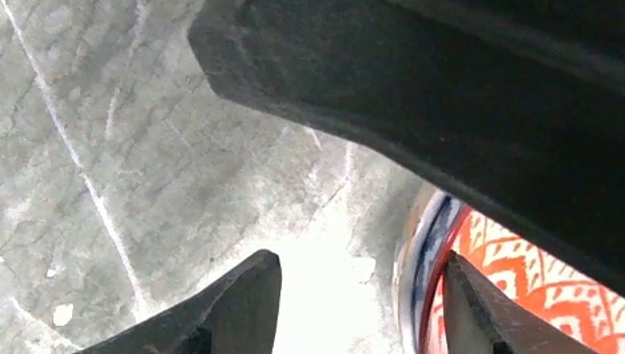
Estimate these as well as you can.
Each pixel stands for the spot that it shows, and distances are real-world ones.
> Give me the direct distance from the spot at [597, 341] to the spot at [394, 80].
170mm
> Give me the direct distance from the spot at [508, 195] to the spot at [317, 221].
158mm
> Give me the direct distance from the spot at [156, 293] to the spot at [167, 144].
53mm
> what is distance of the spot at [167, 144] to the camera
206mm
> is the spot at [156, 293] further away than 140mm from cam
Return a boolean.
true
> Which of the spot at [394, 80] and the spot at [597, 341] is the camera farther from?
the spot at [597, 341]
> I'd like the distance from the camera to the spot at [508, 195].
60mm
